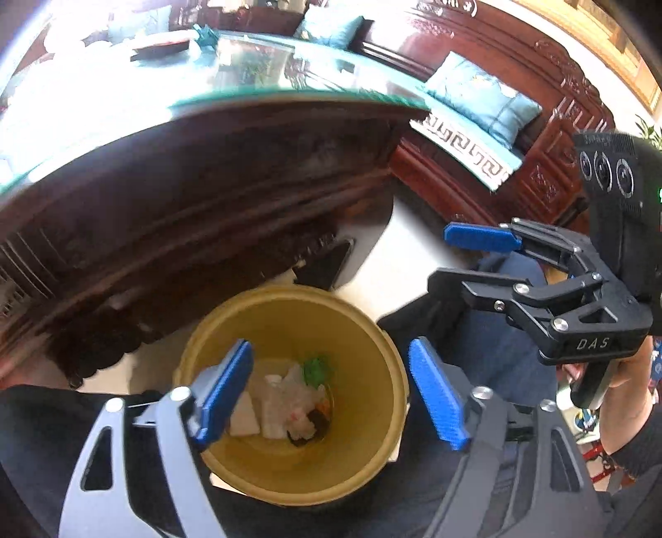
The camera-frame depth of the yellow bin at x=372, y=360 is 36.7cm.
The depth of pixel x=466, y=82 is 72.8cm.
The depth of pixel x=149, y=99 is 11.6cm.
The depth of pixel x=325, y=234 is 38.1cm.
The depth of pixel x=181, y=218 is 20.1cm.
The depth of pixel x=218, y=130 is 14.5cm.
